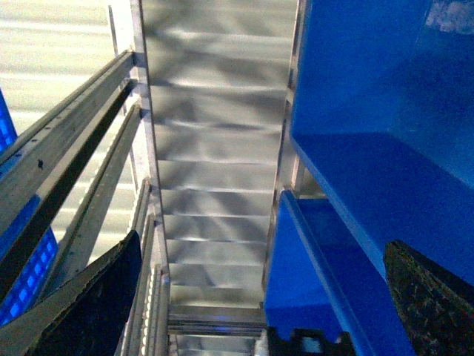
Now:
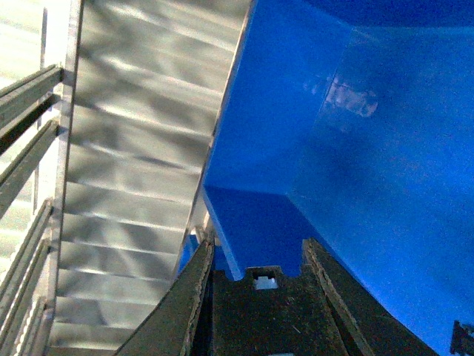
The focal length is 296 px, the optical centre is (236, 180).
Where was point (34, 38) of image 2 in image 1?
[105, 29]
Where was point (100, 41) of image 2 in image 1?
[160, 15]
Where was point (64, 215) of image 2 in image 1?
[161, 191]
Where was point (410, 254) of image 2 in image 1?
out of view
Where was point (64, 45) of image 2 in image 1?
[130, 29]
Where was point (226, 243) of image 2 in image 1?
[333, 193]
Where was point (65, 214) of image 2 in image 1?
[162, 190]
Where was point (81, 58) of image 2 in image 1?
[147, 38]
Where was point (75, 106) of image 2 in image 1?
[151, 86]
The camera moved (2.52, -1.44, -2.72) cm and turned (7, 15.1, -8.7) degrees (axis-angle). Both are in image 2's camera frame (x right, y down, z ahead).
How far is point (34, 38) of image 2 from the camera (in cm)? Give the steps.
In image 1: (105, 29)
Lens distortion: small
Corrected for the turn = (105, 29) rotated by (-7, -15.1, 8.7) degrees = (36, 28)
Parallax in y = 28 - 38 = -10 px
Pixels from centre = 28 - 180 = -152 px
Depth = (focal length · move down - pixels from centre · move ahead) / parallax = (296 · (-1.44) - (-152) · (-2.72)) / (-10) = (-426.24 - 413.44) / (-10) = -839.68 / (-10) = 84.0 cm
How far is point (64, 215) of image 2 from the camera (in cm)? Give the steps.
In image 1: (161, 191)
Lens distortion: small
Corrected for the turn = (161, 191) rotated by (-7, -15.1, 8.7) degrees = (65, 212)
Parallax in y = 212 - 215 = -3 px, too small to triangulate
Estimated depth ≈ 102.6 cm
